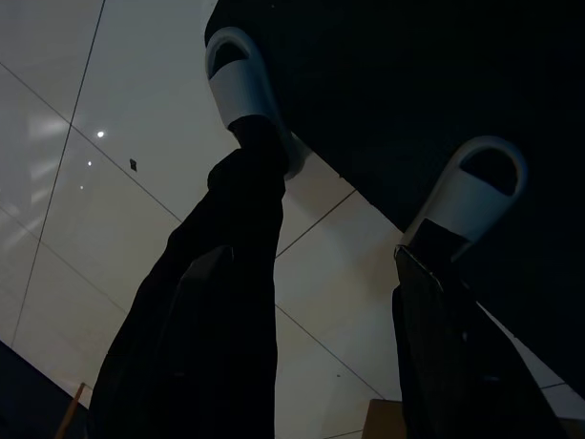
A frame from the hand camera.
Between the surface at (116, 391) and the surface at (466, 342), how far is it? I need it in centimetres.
6.1 cm.
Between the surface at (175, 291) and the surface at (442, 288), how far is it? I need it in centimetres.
5.9 cm.
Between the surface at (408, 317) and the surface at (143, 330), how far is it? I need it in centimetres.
6.3 cm.
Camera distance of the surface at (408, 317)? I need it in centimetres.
9.8 cm.
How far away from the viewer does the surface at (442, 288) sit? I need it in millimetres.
81 mm.
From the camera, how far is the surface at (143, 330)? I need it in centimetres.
7.4 cm.
